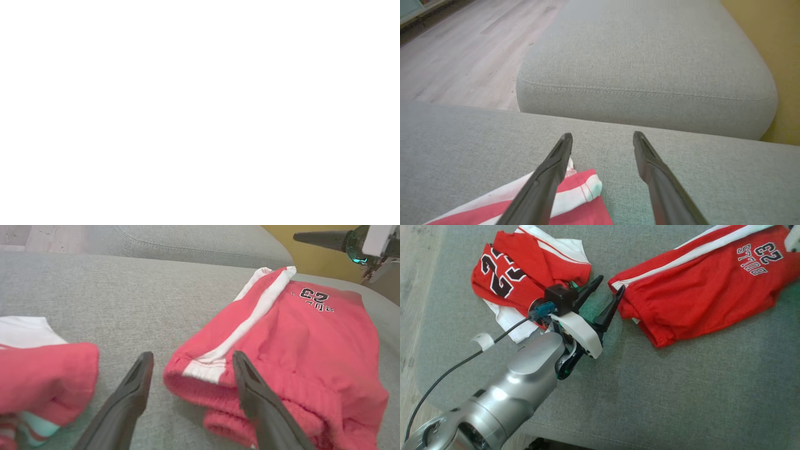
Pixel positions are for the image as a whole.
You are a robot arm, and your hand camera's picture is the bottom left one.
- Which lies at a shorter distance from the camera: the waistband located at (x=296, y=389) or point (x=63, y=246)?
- The waistband located at (x=296, y=389)
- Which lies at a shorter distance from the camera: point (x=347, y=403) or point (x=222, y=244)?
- Point (x=347, y=403)
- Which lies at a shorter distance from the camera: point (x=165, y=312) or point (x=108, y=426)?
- Point (x=108, y=426)
